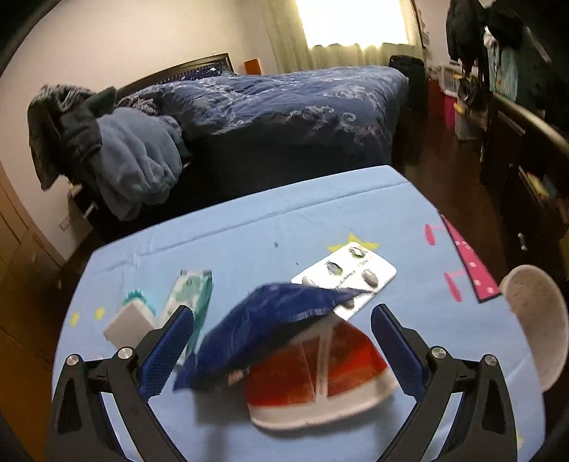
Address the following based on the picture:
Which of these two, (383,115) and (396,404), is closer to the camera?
(396,404)

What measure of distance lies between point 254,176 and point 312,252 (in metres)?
0.517

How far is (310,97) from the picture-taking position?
18.60 inches

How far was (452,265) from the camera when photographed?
6.28 inches

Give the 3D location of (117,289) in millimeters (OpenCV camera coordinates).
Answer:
(-224, 62, 234)

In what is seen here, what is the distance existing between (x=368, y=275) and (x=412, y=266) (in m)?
0.045

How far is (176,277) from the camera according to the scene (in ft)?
0.745

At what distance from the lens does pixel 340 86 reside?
485 mm

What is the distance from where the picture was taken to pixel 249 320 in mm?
112

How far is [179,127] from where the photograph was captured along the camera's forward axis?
0.624 m

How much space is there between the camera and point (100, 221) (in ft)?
4.038

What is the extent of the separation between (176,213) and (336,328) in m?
0.741

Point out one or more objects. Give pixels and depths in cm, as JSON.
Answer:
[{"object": "red packet", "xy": [320, 377], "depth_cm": 10.9}]

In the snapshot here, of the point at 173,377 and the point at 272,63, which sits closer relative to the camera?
the point at 173,377

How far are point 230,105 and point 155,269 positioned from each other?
61.7 centimetres

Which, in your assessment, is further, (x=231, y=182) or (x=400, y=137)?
(x=400, y=137)

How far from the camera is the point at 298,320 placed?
0.328 ft

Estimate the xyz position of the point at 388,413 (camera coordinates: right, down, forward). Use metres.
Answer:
(0.072, 0.113, 0.098)
